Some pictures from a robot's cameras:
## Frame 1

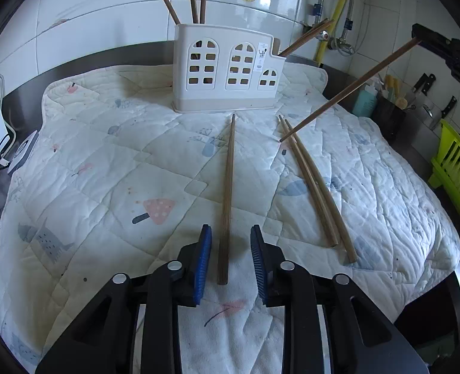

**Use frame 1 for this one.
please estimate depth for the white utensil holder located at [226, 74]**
244 mm

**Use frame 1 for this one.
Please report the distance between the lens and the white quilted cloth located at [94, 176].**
153 mm

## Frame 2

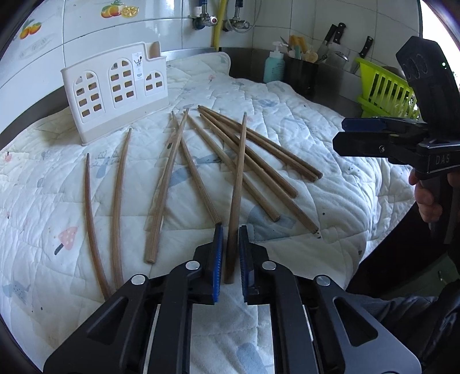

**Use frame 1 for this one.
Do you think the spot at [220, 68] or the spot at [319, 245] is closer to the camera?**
the spot at [319, 245]

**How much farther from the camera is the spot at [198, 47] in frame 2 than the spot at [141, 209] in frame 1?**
275 mm

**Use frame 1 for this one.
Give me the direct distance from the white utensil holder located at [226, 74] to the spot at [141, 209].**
229 mm

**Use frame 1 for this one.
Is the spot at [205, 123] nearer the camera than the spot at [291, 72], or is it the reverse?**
the spot at [205, 123]

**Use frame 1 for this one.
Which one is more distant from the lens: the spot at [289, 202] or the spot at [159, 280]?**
the spot at [289, 202]

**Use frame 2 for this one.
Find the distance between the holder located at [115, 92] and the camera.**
210 mm

